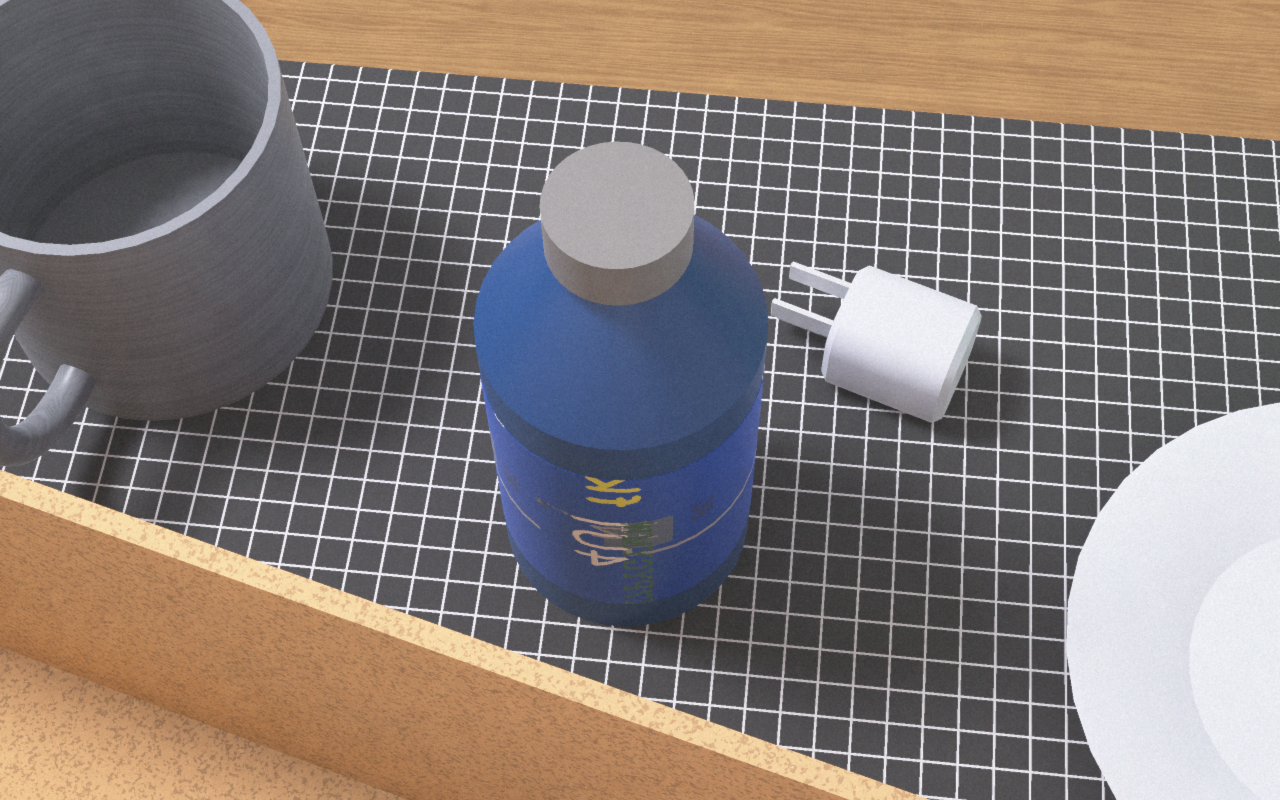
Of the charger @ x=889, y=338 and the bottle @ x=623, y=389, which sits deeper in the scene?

the charger

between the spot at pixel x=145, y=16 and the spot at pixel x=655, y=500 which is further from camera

the spot at pixel x=145, y=16

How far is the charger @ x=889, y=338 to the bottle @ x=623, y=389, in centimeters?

12.1 cm

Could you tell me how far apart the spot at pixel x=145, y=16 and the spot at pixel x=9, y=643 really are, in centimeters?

16.5 cm

